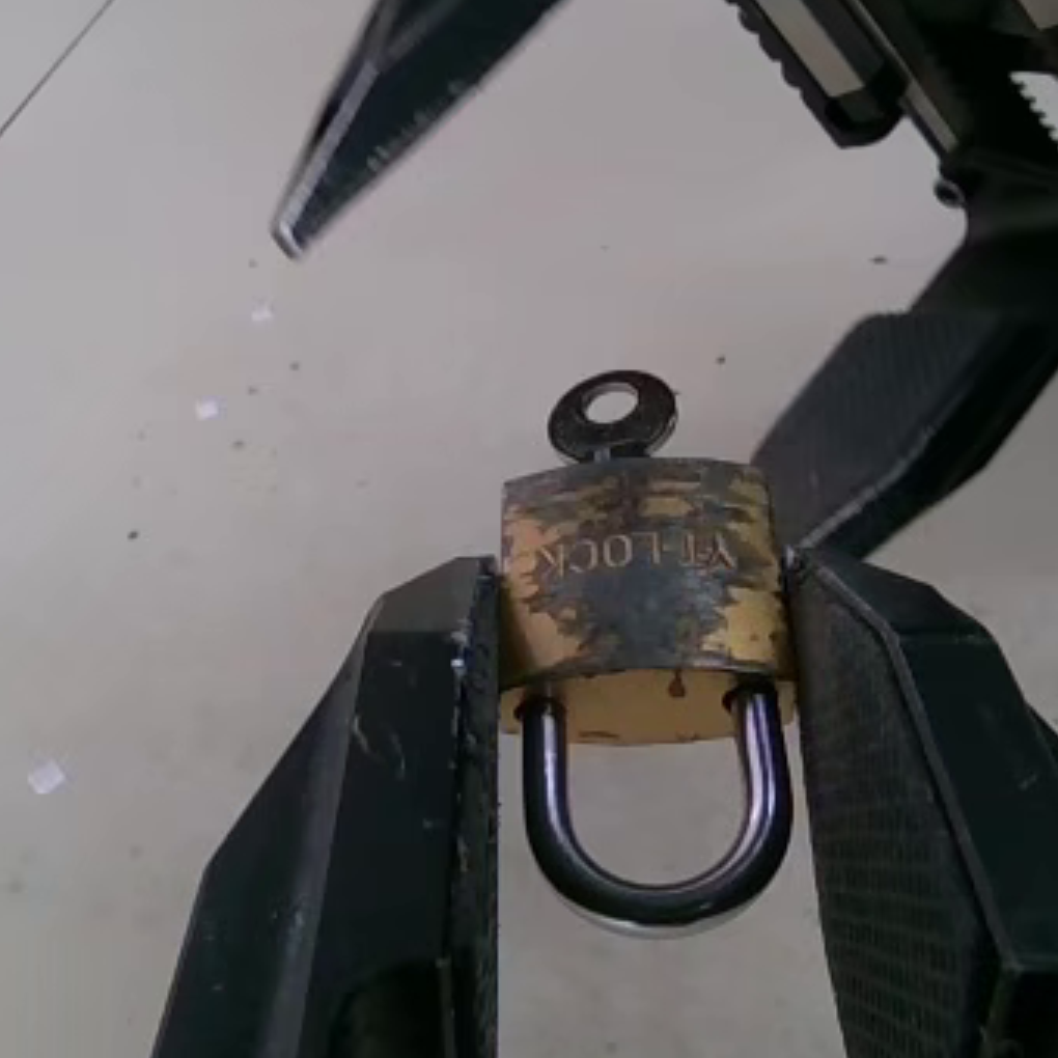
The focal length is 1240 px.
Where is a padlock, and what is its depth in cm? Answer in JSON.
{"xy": [639, 611], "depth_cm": 9.2}
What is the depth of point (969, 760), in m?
0.07
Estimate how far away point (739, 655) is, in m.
0.09
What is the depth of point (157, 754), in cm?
19.6
